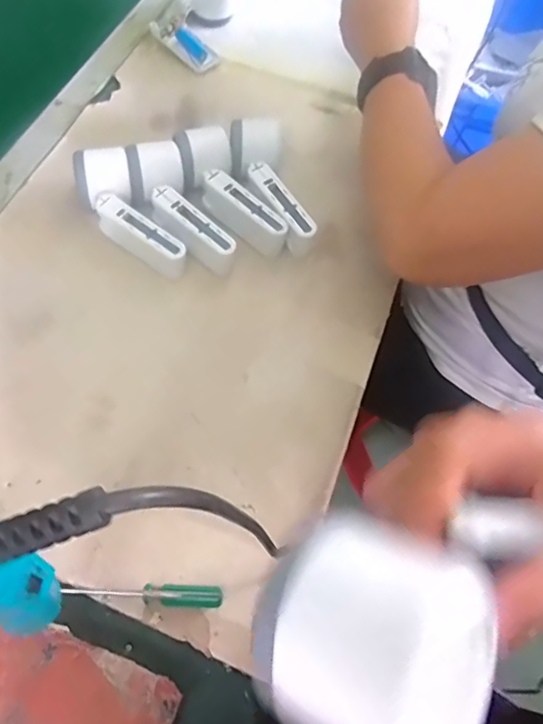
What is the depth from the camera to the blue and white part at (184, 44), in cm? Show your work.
Edges: (155, 21), (208, 70)
Real size across the line of sight ≈ 9.1 cm
Apparent size = √((208 − 155)² + (70 − 21)²) = 72 px
Focal length ≈ 540 px
Distance from the camera = focal length × real size ÷ apparent size = 540 × 9.1 ÷ 72 = 68.2 cm
